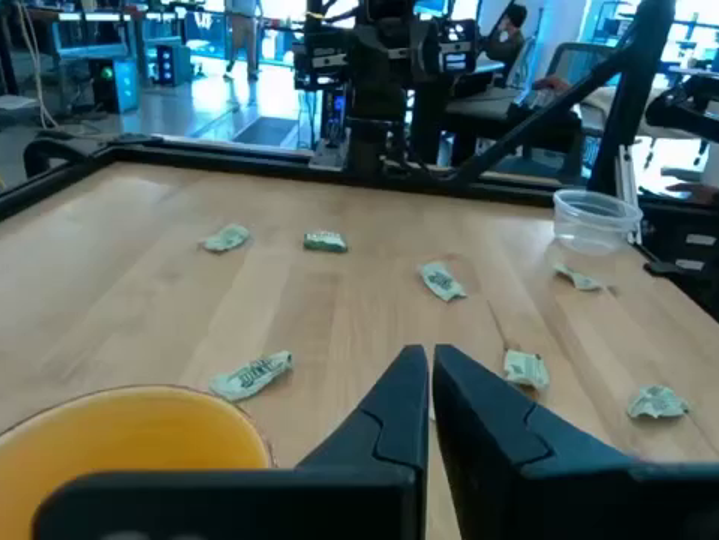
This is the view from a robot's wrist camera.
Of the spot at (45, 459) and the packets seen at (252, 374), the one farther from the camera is the packets seen at (252, 374).
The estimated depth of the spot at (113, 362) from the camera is 0.330 m.
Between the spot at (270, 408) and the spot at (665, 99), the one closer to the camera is the spot at (270, 408).
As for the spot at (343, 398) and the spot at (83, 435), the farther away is the spot at (343, 398).
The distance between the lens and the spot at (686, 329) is 0.442 m.
